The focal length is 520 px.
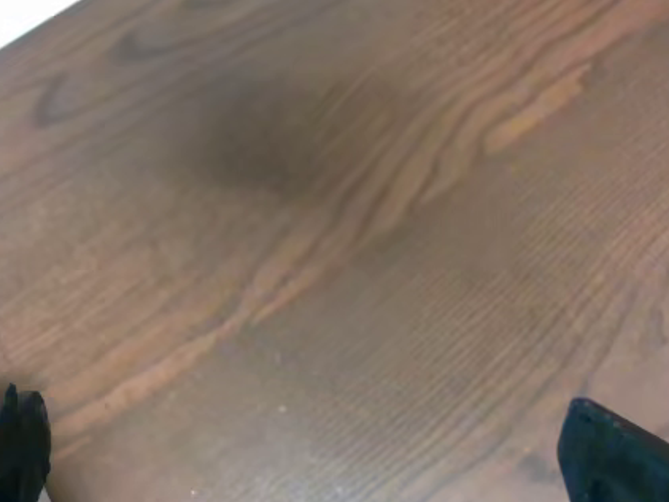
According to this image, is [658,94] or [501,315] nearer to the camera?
[501,315]

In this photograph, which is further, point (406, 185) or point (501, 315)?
point (406, 185)

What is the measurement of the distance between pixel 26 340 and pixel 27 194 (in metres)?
0.122

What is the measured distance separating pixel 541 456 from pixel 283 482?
0.173 m

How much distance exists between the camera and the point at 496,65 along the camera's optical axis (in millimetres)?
436

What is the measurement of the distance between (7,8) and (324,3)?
27.5cm

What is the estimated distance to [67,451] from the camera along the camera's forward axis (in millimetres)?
355

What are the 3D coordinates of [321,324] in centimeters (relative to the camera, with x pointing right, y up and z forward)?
(-1.0, -5.4, 37.8)

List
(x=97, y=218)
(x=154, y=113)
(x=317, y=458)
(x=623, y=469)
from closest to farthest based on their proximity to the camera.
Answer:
1. (x=623, y=469)
2. (x=317, y=458)
3. (x=97, y=218)
4. (x=154, y=113)

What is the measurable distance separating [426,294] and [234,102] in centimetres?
22.4

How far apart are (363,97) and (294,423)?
0.263 meters

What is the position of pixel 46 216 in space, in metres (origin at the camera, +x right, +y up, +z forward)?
(-0.235, 0.028, 0.405)

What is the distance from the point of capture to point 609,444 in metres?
0.083

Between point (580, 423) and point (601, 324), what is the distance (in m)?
0.320

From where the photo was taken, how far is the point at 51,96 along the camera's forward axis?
1.433 feet

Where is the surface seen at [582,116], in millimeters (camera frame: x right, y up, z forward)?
(197, 107, 422)

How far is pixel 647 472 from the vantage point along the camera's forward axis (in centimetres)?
7.4

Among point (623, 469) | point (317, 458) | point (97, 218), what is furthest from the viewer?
point (97, 218)

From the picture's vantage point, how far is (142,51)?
1.469 ft

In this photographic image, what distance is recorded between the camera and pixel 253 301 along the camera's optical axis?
383 mm

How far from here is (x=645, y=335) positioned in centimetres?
37.3

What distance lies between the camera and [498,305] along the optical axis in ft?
1.247
